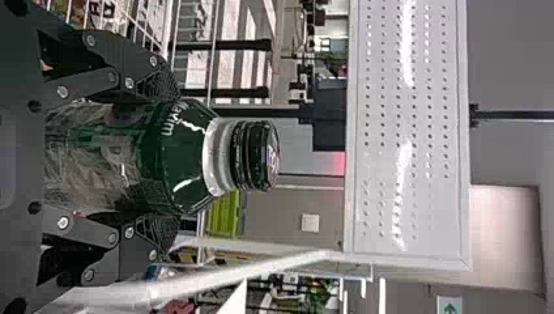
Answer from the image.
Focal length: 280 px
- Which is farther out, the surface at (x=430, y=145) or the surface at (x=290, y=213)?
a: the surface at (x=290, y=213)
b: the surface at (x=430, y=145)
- a
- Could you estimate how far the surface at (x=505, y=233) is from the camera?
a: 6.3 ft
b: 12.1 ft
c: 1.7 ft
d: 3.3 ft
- a
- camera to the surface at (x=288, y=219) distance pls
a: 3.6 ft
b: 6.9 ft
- b
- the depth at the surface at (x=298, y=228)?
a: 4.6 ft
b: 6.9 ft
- b
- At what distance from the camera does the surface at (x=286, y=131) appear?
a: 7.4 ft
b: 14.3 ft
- a
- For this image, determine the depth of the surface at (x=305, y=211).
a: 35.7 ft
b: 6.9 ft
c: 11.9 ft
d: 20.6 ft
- b
